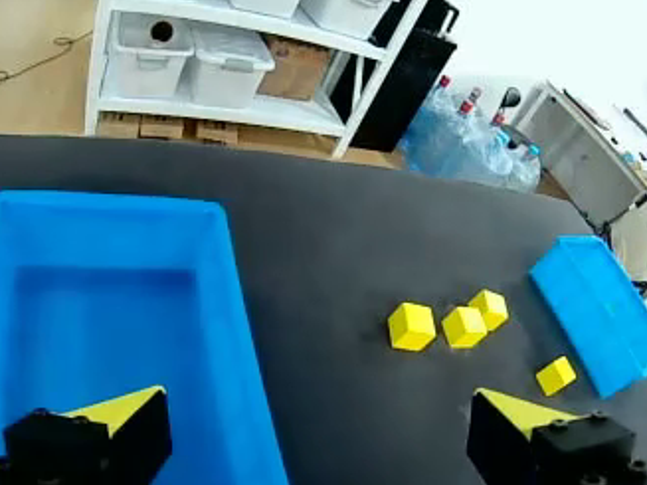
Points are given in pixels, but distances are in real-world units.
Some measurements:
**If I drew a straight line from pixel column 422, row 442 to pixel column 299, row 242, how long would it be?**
About 215 millimetres

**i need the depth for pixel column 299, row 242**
About 399 millimetres

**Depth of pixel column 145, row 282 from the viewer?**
About 300 millimetres

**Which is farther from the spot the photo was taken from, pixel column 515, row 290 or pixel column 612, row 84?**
Pixel column 612, row 84

